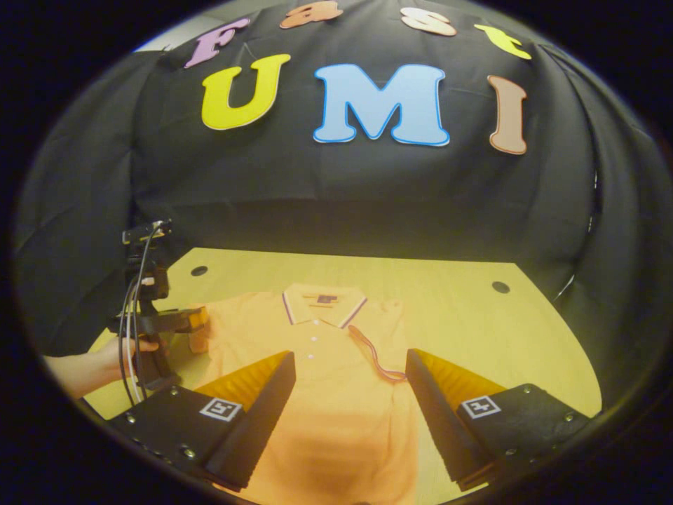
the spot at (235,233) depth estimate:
0.643 metres
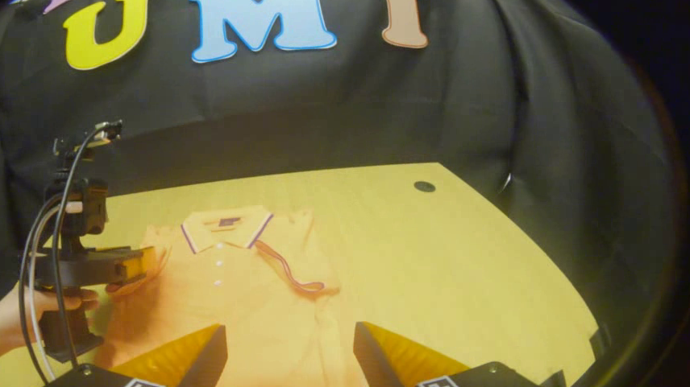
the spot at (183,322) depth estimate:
0.240 metres
